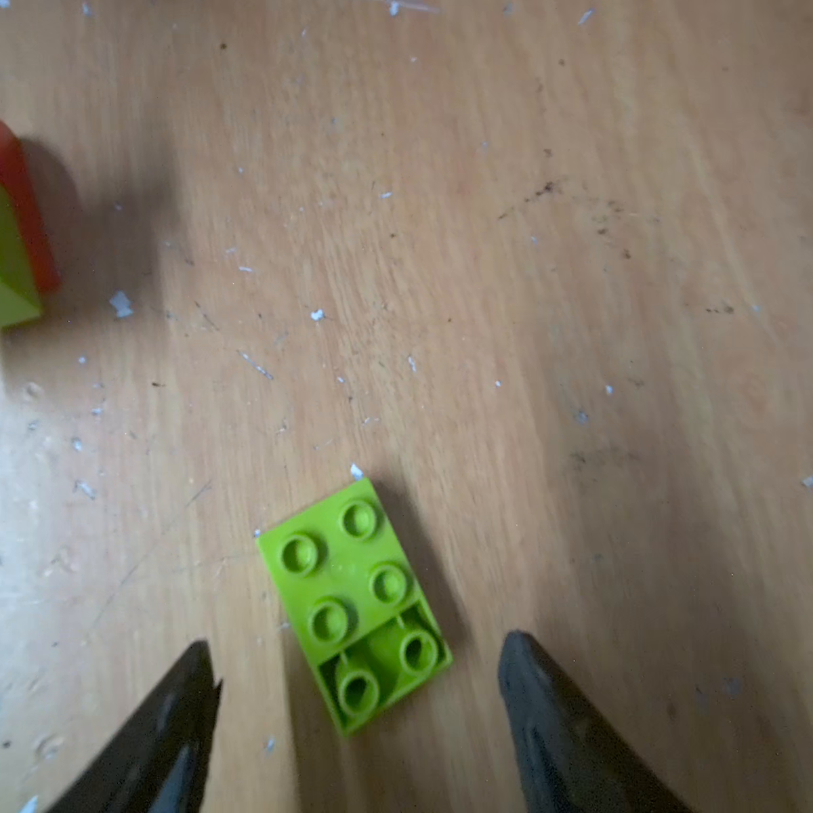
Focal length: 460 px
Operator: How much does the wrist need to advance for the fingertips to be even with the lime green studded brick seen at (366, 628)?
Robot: Approx. 0.014 m
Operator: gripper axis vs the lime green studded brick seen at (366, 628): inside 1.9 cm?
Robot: Yes
